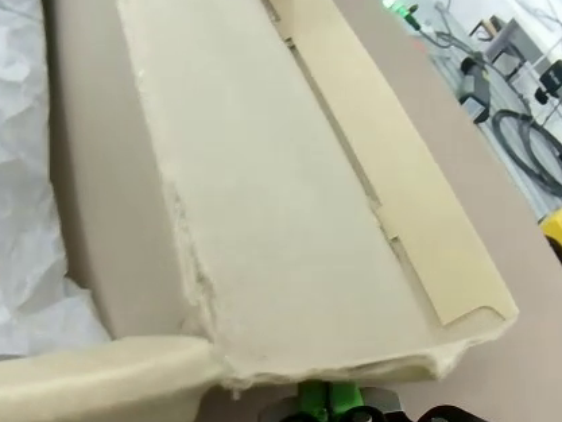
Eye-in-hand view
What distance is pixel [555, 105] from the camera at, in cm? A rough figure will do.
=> I'd estimate 89 centimetres.
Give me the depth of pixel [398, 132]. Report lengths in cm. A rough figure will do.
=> I'd estimate 29 centimetres.
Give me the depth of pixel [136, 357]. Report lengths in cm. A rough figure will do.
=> 6 centimetres.
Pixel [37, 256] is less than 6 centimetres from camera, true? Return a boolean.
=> false
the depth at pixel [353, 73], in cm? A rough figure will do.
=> About 32 centimetres.
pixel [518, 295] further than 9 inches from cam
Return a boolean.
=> true
